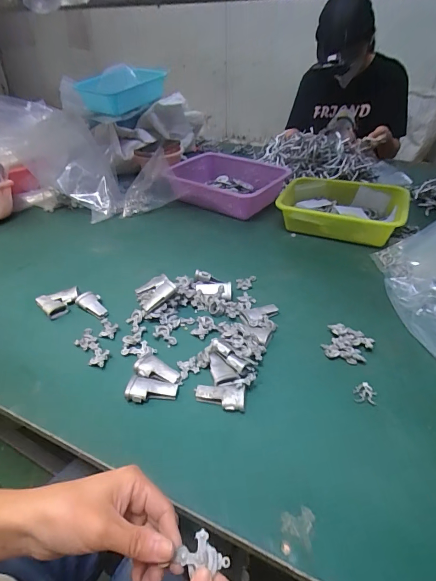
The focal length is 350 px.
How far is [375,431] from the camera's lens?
411 millimetres

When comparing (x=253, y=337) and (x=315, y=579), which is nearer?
(x=315, y=579)

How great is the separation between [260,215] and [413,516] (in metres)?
0.674

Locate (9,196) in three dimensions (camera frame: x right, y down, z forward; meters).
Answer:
(-0.532, -0.240, 0.897)

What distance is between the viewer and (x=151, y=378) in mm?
475

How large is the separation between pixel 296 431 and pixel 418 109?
5.256ft

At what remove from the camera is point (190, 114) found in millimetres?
1172

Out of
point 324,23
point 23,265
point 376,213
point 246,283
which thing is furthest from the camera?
point 324,23

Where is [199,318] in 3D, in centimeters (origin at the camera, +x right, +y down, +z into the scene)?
(-3.1, 4.6, 57.6)

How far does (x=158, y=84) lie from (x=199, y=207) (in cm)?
42.2

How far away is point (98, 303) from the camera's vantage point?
610mm

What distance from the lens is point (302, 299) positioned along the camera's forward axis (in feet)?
2.042

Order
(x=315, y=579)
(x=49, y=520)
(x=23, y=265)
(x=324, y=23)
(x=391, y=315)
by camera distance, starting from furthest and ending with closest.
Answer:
1. (x=324, y=23)
2. (x=23, y=265)
3. (x=391, y=315)
4. (x=315, y=579)
5. (x=49, y=520)

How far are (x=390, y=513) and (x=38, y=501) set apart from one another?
1.048ft

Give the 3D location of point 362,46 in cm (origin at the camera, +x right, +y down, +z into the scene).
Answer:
(40.1, -67.8, 97.4)

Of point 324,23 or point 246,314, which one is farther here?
point 324,23

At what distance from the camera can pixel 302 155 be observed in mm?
956

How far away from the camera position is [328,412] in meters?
0.428

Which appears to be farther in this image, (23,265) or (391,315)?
(23,265)

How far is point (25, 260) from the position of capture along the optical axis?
0.770m

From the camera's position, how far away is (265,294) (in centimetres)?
64.2

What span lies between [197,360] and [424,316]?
1.208 ft

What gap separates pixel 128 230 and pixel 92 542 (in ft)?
2.318
